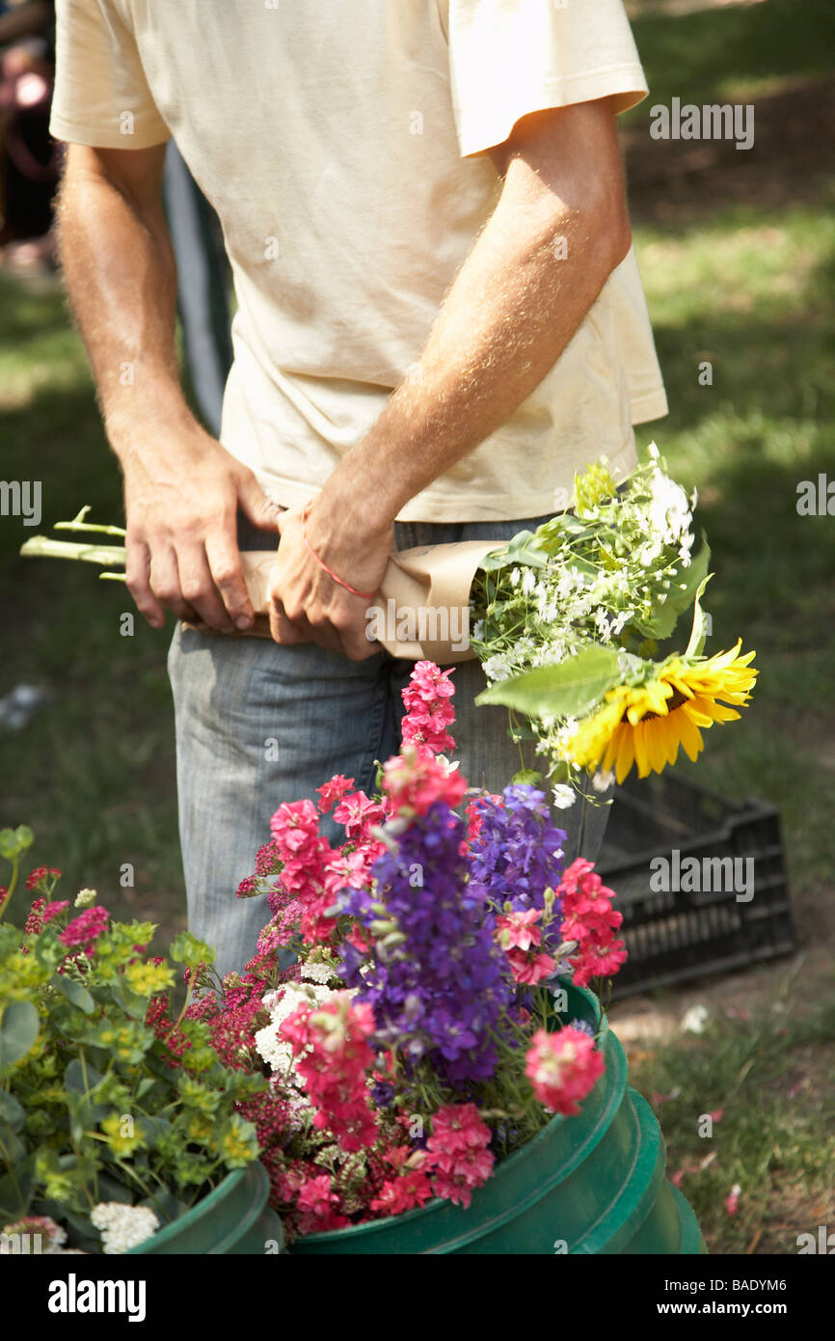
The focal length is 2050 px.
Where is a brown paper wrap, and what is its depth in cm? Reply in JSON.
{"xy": [404, 600], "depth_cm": 154.4}
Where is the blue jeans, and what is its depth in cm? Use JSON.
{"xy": [305, 743], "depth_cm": 166.1}
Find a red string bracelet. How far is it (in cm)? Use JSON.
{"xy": [325, 564], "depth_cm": 154.3}
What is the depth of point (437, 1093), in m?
1.276
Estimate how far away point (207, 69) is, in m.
1.574
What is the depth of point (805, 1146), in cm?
207.1
